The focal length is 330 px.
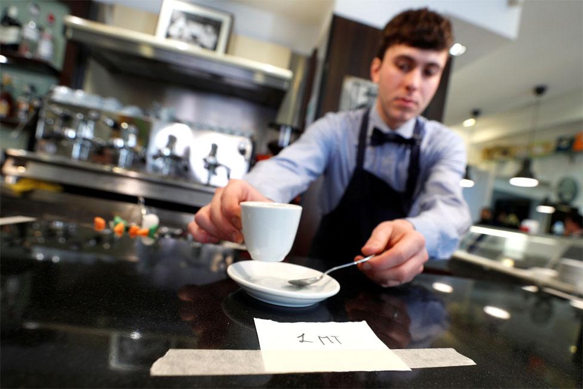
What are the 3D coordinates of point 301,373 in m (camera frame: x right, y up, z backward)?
(0.01, -0.17, -0.30)

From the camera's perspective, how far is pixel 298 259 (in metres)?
0.89

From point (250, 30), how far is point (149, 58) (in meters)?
0.75

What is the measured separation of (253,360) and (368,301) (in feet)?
1.08

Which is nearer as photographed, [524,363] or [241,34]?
[524,363]

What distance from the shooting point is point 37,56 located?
7.61ft

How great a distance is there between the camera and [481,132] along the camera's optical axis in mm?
3236

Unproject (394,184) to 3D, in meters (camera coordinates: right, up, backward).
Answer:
(0.42, 0.04, -1.31)

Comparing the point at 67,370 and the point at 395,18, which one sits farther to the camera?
the point at 395,18

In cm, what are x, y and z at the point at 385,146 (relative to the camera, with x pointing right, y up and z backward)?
(38, 19, -132)

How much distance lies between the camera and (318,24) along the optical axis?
2.65 metres

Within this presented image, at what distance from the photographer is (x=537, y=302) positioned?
2.62 ft

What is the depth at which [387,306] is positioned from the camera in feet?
1.87

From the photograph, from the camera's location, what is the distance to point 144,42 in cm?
210

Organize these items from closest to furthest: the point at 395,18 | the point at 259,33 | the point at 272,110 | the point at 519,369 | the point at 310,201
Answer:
1. the point at 519,369
2. the point at 395,18
3. the point at 310,201
4. the point at 259,33
5. the point at 272,110

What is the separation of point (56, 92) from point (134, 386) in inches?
100

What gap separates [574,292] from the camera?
3.47 ft

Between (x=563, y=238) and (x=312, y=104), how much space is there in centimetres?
188

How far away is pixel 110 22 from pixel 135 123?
0.75 meters

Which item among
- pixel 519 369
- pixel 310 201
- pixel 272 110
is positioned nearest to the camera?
pixel 519 369

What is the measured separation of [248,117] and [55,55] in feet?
4.98

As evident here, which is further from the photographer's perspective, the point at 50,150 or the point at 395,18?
the point at 50,150

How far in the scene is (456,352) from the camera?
1.38 feet
